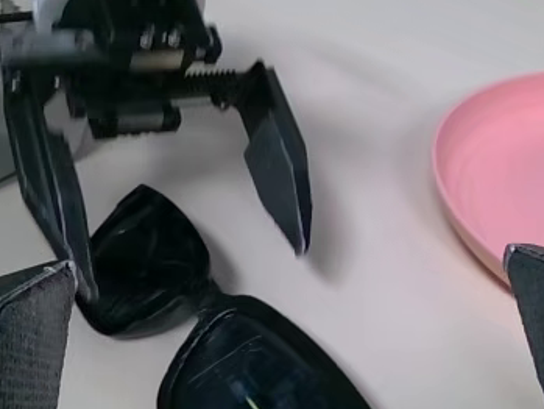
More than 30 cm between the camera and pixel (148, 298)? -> No
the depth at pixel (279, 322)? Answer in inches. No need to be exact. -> 8 in
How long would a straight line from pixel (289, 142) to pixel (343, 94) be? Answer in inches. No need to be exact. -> 5 in
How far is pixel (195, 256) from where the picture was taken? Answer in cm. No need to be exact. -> 22 cm
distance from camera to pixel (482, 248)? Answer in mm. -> 240 mm
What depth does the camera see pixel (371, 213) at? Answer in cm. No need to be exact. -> 28 cm
